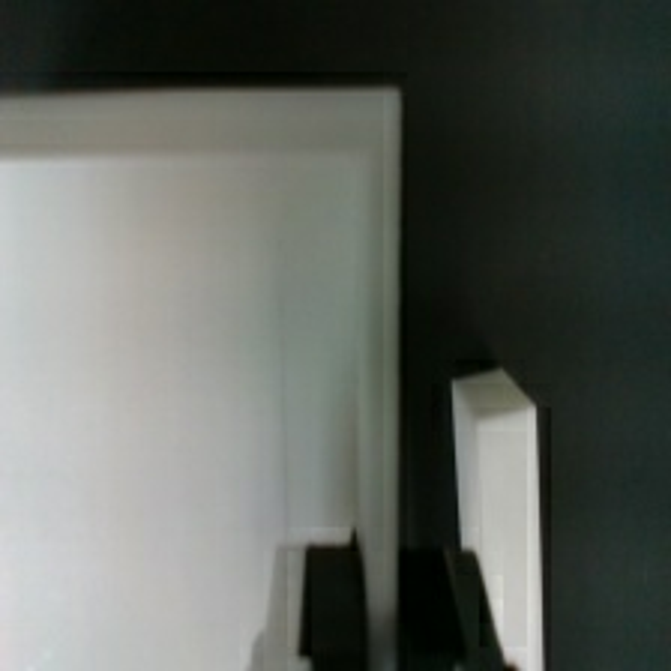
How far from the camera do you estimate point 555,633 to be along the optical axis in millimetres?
208

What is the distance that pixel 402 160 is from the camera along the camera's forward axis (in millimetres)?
177

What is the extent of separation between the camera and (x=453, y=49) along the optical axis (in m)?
0.178

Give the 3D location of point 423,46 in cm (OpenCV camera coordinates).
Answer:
(3.1, -6.0, 17.7)

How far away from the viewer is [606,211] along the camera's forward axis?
188 millimetres

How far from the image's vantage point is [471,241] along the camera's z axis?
0.186 meters

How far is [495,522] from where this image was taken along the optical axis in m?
0.172

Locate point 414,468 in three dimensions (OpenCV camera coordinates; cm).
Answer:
(3.1, 3.2, 19.5)

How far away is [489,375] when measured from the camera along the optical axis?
190mm

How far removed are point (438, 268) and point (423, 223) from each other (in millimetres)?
12

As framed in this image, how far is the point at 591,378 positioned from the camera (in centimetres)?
19.6

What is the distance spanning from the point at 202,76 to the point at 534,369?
14.5cm

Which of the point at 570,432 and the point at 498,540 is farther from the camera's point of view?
the point at 570,432

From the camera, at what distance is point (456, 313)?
0.189 meters

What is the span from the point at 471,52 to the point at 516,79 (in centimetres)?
1.8

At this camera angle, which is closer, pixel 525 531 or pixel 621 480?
pixel 525 531

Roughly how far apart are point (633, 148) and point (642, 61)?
19 millimetres

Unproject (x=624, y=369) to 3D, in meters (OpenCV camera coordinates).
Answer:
(0.117, 0.009, 0.196)

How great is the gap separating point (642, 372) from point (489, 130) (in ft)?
0.288
